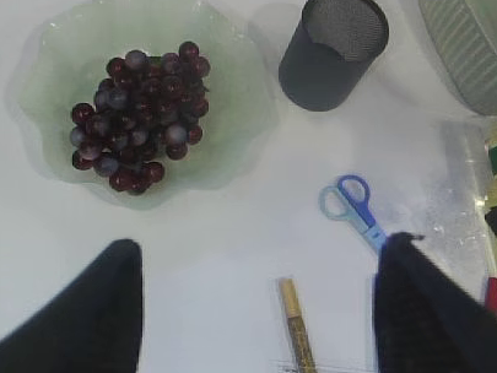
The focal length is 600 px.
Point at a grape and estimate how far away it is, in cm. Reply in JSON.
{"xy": [81, 111], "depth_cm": 48.8}
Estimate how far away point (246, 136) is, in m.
0.55
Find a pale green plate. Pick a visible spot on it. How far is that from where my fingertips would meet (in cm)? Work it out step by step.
Where the fingertips would meet: at (261, 279), depth: about 12.0 cm
Pale green plate: at (128, 19), depth: about 59.1 cm
Forward = object depth - fingertip depth = 59.1 - 12.0 = 47.1 cm
Right of the fingertips: about -12.2 cm
Down from the fingertips: about -13.1 cm
Total distance = sqrt(forward^2 + right^2 + down^2) = sqrt(47.1^2 + (-12.2)^2 + (-13.1)^2) = 50.4 cm
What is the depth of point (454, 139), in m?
0.65
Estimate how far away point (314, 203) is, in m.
0.58
